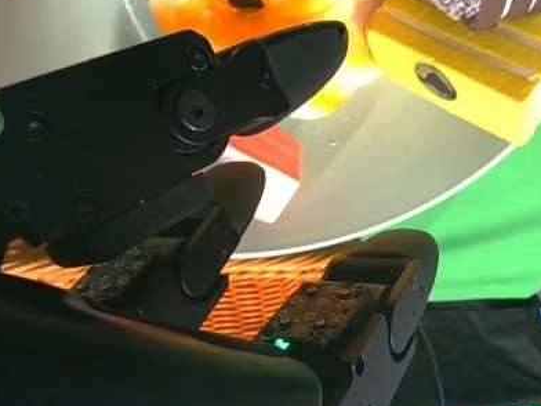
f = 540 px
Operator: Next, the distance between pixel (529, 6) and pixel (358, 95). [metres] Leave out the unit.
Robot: 0.101
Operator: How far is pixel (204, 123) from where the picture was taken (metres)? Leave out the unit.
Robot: 0.083
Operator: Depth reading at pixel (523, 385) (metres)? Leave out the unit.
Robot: 0.947
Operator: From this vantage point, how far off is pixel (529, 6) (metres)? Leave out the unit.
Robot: 0.160
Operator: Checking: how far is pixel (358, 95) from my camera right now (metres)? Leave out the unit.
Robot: 0.253
